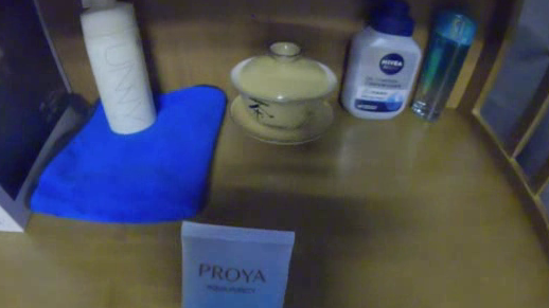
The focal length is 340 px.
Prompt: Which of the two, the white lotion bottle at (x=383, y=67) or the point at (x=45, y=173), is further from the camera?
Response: white lotion bottle at (x=383, y=67)

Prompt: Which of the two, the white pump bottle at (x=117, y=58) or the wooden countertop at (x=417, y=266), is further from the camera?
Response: white pump bottle

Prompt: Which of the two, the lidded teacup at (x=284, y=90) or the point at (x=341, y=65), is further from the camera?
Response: point at (x=341, y=65)

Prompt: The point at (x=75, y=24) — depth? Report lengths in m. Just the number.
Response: 0.238

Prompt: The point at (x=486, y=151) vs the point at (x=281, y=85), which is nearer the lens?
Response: point at (x=281, y=85)

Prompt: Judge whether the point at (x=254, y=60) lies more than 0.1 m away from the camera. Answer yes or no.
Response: Yes

